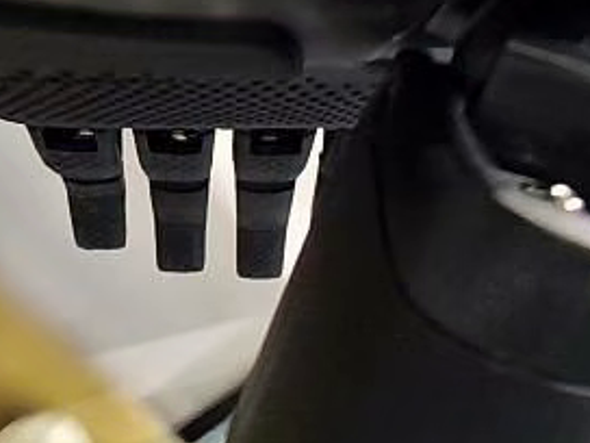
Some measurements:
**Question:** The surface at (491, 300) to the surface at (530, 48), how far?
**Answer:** 20 millimeters

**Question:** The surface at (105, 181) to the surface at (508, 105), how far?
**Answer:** 115 millimeters

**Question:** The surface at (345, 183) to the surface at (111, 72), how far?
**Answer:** 26 millimeters

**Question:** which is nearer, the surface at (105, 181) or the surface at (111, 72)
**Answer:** the surface at (111, 72)

